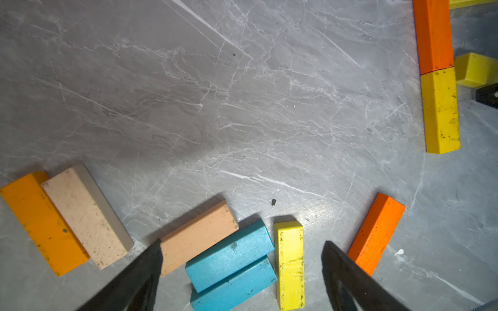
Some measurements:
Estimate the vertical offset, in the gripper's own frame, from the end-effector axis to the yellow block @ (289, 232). Down by 0.068 m.
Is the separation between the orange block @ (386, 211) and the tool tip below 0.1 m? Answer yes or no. No.
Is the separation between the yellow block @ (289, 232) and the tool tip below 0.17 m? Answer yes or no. Yes.
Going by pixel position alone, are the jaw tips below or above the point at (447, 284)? Above.
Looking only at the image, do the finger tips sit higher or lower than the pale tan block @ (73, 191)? Lower.
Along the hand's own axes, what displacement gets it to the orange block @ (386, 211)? Right by 0.166 m, down by 0.060 m and forward by 0.089 m.
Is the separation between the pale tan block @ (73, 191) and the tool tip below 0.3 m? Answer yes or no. Yes.
